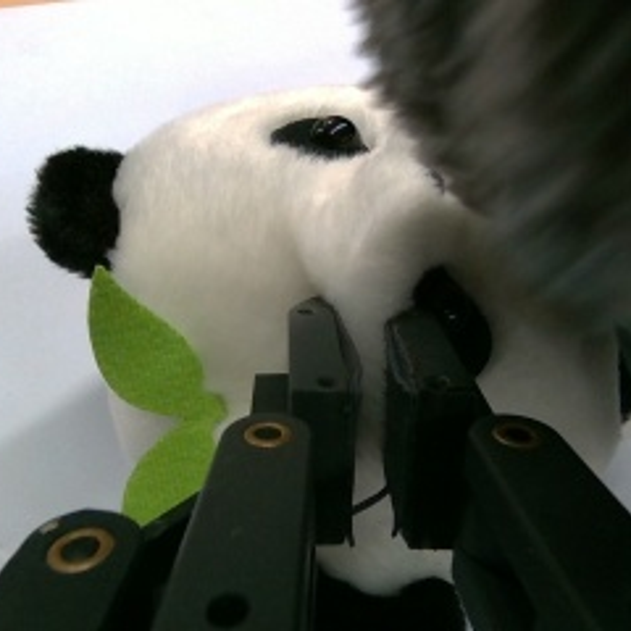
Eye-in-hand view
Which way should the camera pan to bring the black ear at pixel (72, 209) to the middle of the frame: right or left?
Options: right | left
left

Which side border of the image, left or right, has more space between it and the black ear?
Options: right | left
right

